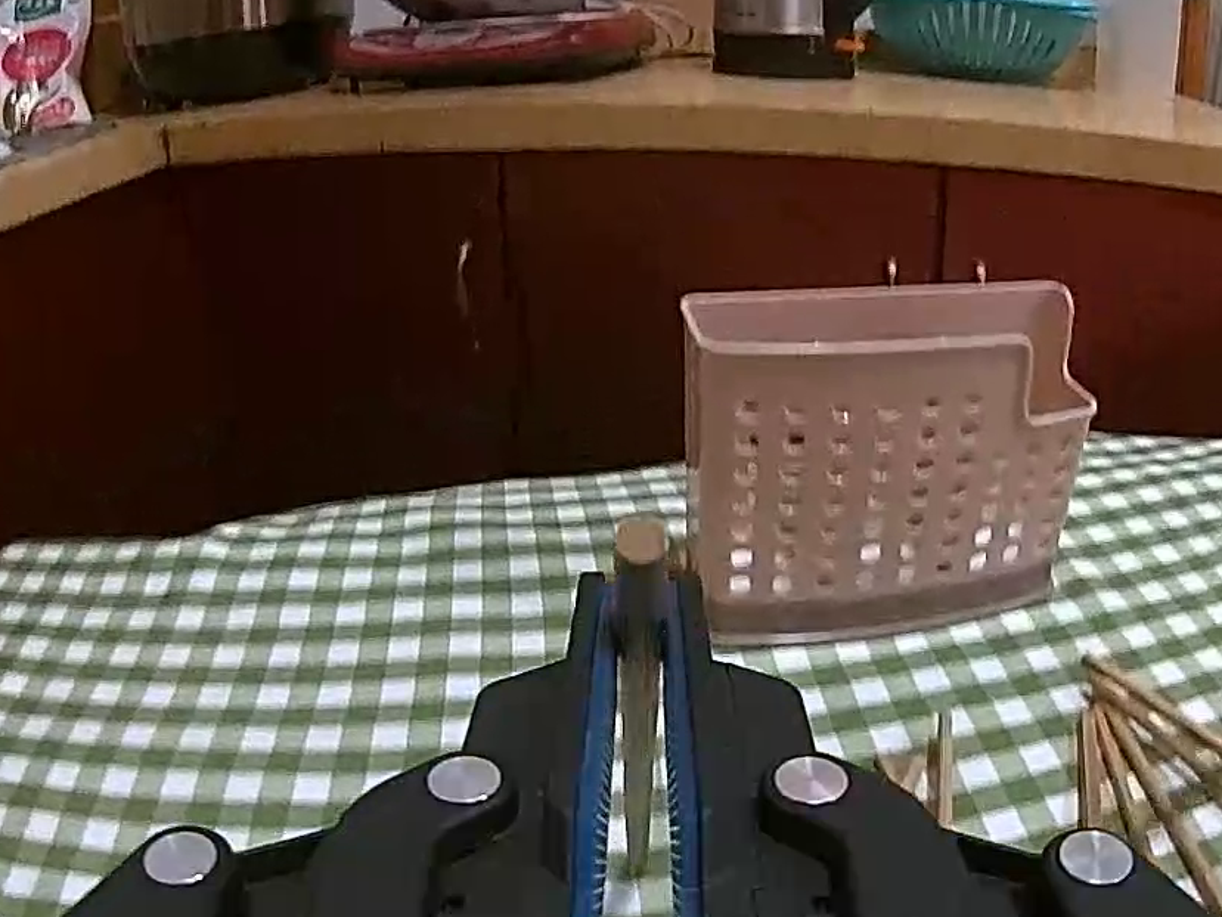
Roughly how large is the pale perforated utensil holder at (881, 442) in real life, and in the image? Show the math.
True size ≈ 15.7 cm
Edge pixels: (885, 287), (898, 627)
Apparent size = √((898 - 885)² + (627 - 287)²) = 340 px
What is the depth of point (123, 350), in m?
0.763
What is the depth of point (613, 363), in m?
0.802
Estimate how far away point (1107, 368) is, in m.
0.718
